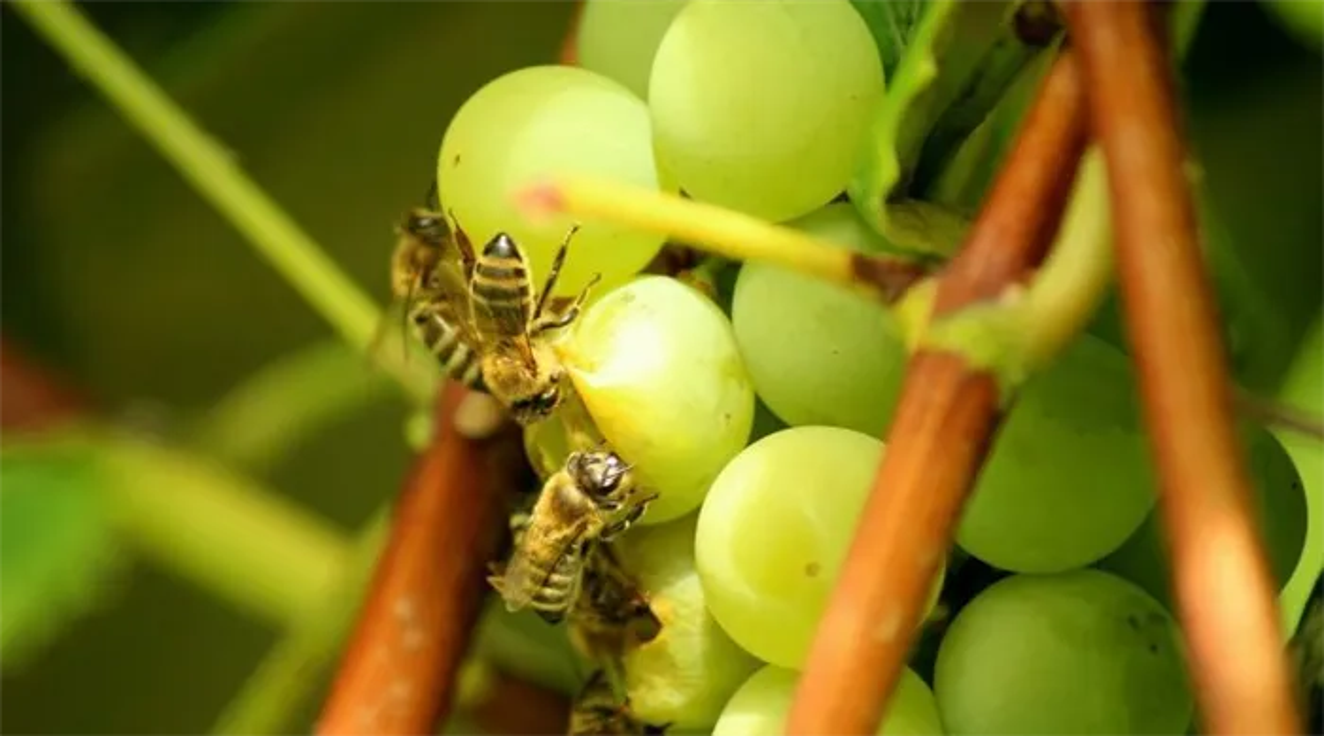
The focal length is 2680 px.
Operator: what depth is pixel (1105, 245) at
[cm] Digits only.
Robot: 16.0
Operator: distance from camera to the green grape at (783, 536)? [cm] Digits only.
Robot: 17.2
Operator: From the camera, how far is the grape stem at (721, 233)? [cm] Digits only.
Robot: 16.6
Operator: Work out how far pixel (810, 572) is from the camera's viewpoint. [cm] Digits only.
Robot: 17.2
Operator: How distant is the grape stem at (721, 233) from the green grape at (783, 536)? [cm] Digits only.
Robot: 2.0
